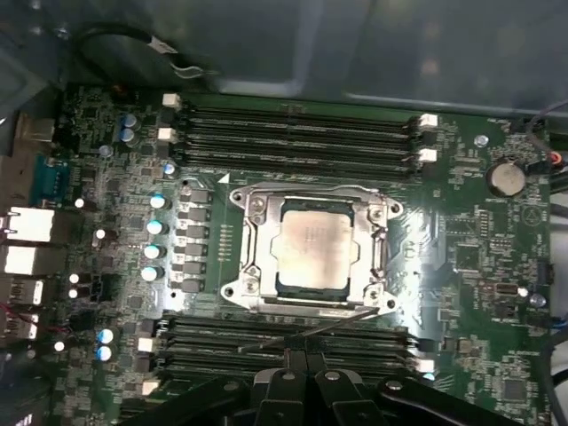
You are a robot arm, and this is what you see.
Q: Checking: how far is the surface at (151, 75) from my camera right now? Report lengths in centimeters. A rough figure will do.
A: 21 cm
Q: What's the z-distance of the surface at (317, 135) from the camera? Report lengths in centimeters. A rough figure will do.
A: 21 cm
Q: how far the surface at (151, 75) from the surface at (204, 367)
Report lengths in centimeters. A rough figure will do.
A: 17 cm
